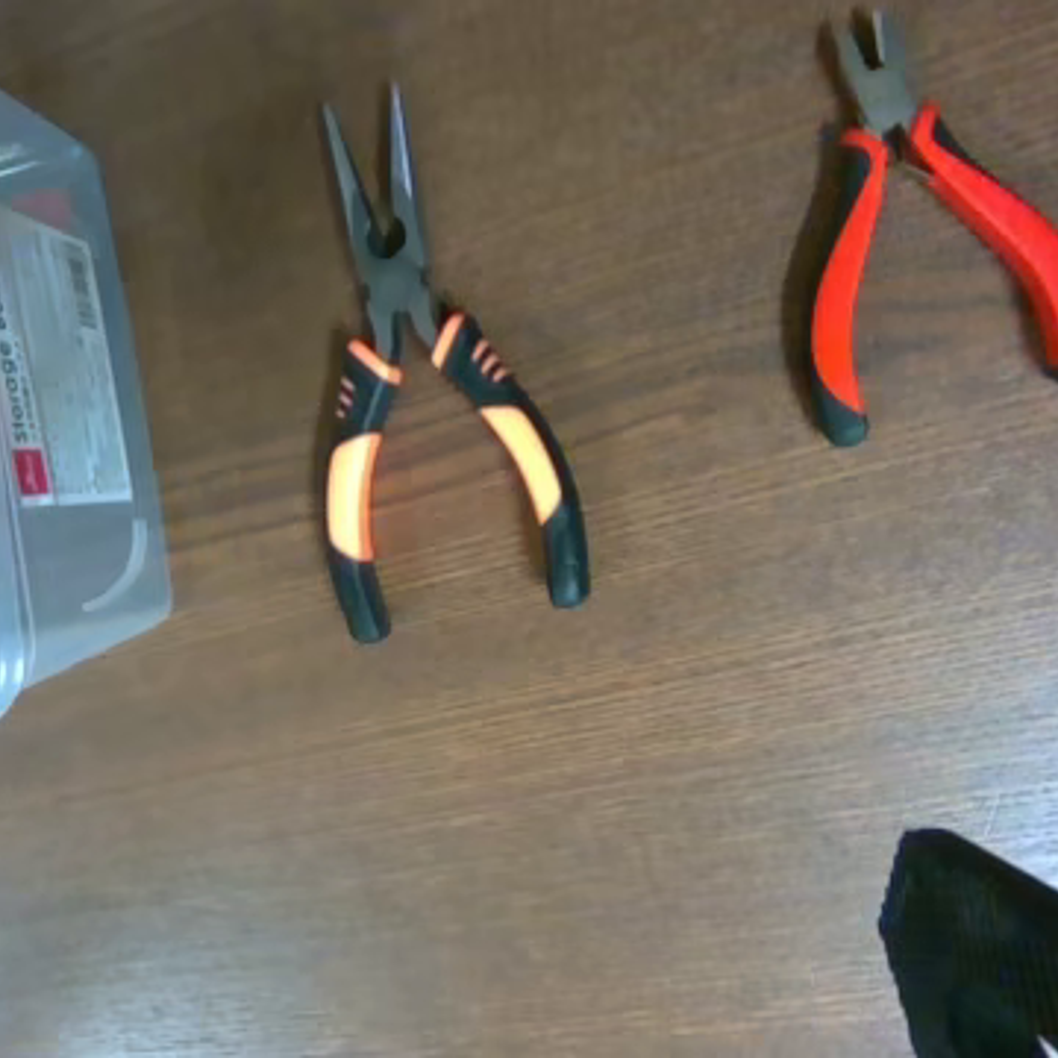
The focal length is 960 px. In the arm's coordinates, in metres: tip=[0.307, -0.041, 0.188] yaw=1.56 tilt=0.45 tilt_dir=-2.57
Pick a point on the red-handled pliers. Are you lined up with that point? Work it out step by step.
Red-handled pliers: pixel (1006, 221)
Going straight down, the gripper lands at: (596, 606)
Gap right in the image ~ 0.103 m
Gap up in the image ~ 0.105 m
Image right, in the arm's axes = (cos(yaw), sin(yaw)) = (cos(1.56), sin(1.56)) = (0.011, 1.000)
Image up, in the arm's axes = (-sin(yaw), cos(yaw)) = (-1.000, 0.011)
Move = gap right * image right + gap up * image up = 0.103 * (0.011, 1.000) + 0.105 * (-1.000, 0.011) = (-0.104, 0.104) m
New position = tip + move = (0.307, -0.041) + (-0.104, 0.104) = (0.203, 0.063) m
Distance to move = sqrt((-0.104)**2 + 0.104**2) = 0.147 m
Lined up (within 0.02 m)? 0.147 >= 0.02, so no
